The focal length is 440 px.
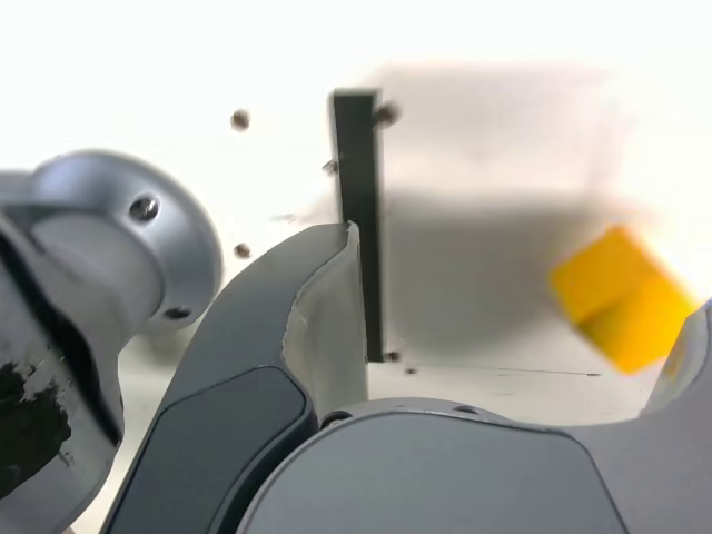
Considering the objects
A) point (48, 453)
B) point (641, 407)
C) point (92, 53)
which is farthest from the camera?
point (641, 407)

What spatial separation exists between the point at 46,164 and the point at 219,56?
103mm

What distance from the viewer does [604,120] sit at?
0.564 ft

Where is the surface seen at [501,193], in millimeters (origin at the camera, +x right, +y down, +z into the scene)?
(66, -33, 193)

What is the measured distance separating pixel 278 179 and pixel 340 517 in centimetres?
17.1

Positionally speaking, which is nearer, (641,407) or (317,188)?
(317,188)

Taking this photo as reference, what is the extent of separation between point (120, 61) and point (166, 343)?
160 mm

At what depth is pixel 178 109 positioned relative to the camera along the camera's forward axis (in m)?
0.190

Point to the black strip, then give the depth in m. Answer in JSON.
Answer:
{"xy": [358, 189], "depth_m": 0.200}

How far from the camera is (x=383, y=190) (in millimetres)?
199

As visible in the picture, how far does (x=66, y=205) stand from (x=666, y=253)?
0.275m

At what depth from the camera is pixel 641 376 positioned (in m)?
0.238

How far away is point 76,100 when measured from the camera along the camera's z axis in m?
0.194

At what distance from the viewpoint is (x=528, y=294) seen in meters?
0.219

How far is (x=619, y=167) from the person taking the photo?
0.181 m

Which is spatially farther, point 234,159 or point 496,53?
point 234,159

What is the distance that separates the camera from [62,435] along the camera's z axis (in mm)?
152

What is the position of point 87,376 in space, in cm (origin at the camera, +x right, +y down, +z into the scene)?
(-10.1, 4.1, 16.4)
